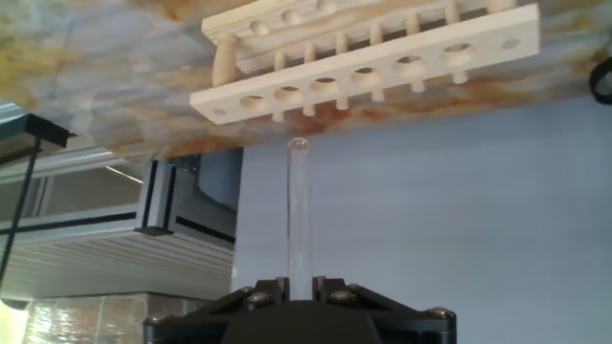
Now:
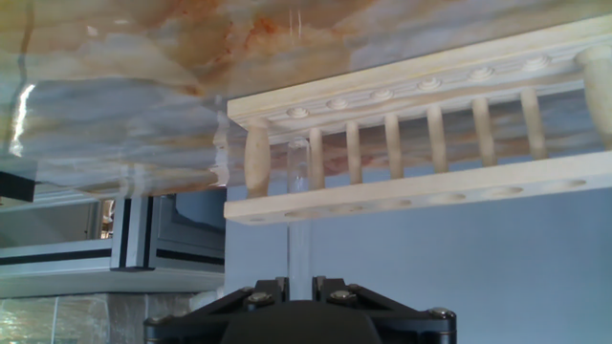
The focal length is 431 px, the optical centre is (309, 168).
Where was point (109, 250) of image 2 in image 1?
[134, 213]
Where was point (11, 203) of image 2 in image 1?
[49, 148]
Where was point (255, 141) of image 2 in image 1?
[223, 50]
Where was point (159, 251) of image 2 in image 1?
[179, 218]
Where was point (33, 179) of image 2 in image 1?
[68, 129]
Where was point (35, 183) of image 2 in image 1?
[70, 135]
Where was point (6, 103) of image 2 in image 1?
[35, 31]
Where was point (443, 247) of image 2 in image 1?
[439, 213]
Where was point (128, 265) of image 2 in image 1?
[149, 225]
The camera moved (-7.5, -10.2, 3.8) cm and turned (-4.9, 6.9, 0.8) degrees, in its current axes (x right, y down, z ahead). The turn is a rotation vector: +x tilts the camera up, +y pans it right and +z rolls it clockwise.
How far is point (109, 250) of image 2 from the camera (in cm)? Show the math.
In image 1: (134, 213)
Lens distortion: small
Corrected for the turn = (134, 213) rotated by (4.9, -6.9, -0.8) degrees = (72, 180)
Shift in y = 180 - 250 = -70 px
Pixels from centre = 180 - 168 = 12 px
Depth = (focal length × move down - pixels from centre × move ahead) / shift = (431 × (-10.2) - 12 × 3.8) / (-70) = (-4396.2 - 45.6) / (-70) = -4441.8 / (-70) = 63.5 cm
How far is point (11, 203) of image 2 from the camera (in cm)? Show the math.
In image 1: (49, 148)
Lens distortion: small
Corrected for the turn = (49, 148) rotated by (4.9, -6.9, -0.8) degrees = (-31, 112)
Shift in y = 112 - 203 = -91 px
Pixels from centre = 112 - 168 = -56 px
Depth = (focal length × move down - pixels from centre × move ahead) / shift = (431 × (-10.2) - (-56) × 3.8) / (-91) = (-4396.2 - (-212.8)) / (-91) = -4183.4 / (-91) = 46.0 cm
